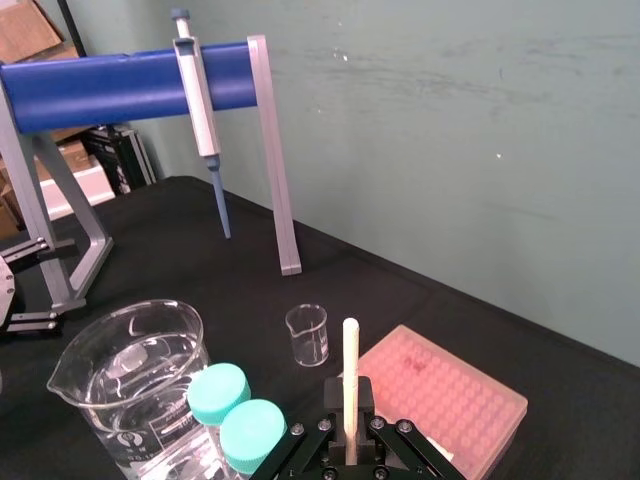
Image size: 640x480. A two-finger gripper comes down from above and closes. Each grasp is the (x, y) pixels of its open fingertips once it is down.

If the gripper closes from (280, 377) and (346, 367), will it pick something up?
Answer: No

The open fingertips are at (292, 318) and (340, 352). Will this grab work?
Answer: Yes

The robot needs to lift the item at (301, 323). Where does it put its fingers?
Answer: [[278, 344], [339, 335]]

